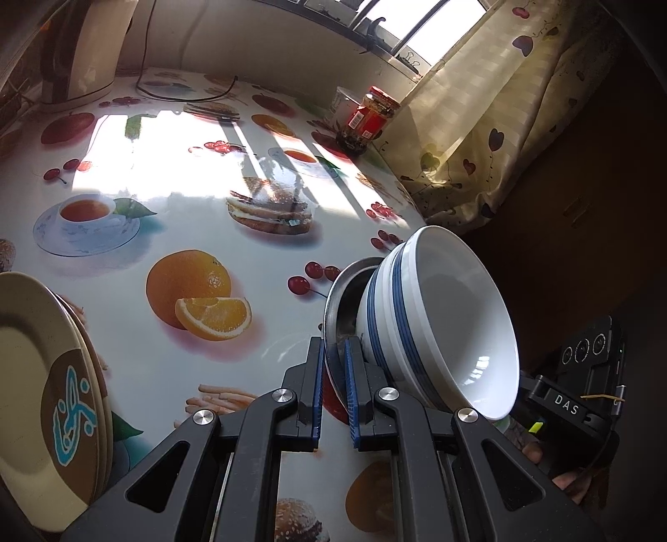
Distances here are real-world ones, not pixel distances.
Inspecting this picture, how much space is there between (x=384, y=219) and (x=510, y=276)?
83.2 centimetres

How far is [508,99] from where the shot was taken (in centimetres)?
41.4

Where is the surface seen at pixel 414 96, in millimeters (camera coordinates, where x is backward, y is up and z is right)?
(-498, 463, 209)

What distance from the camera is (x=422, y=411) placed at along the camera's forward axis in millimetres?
68

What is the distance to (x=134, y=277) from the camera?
0.141 metres

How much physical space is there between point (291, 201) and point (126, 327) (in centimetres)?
20.8

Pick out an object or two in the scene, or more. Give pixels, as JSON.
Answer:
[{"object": "brown-and-blue emblem", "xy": [45, 395]}]

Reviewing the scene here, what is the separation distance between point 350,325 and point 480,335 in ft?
0.306

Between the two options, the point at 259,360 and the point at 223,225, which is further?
the point at 223,225

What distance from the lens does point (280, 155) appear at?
12.42 inches

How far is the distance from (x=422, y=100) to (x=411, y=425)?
687 mm

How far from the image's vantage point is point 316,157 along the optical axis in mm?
364

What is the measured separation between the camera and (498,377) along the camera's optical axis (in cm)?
13.1

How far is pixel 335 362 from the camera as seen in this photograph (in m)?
0.120

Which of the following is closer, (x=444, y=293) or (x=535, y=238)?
(x=444, y=293)

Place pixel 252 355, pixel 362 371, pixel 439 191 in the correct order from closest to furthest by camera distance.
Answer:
pixel 362 371, pixel 252 355, pixel 439 191

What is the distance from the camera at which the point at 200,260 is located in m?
0.178

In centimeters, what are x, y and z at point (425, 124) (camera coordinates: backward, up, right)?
(-52.3, 38.8, 23.5)
